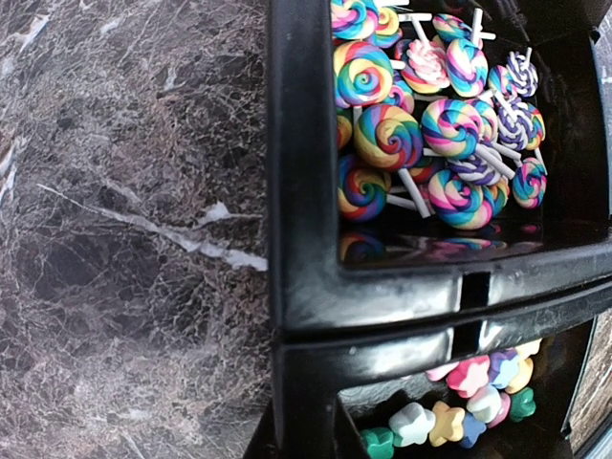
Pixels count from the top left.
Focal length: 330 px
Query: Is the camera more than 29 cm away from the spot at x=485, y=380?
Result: no
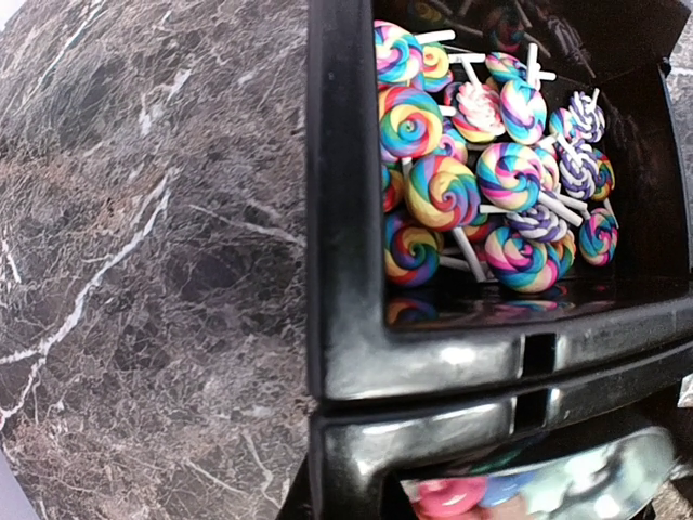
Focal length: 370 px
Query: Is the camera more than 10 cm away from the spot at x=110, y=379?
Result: yes
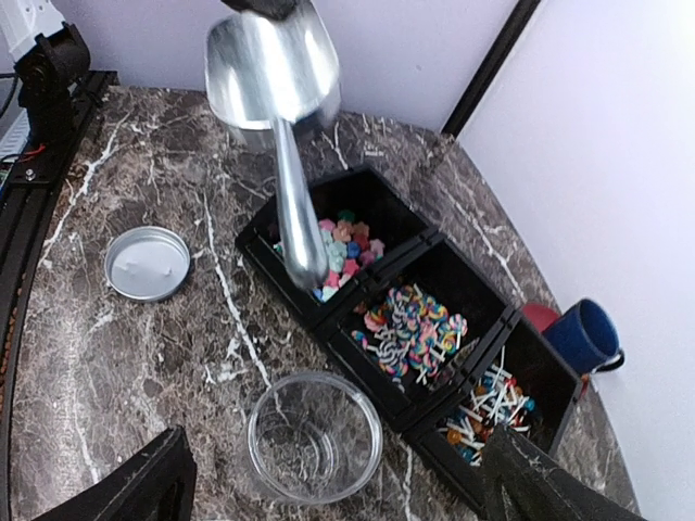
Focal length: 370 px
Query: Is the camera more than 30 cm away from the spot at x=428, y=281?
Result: yes
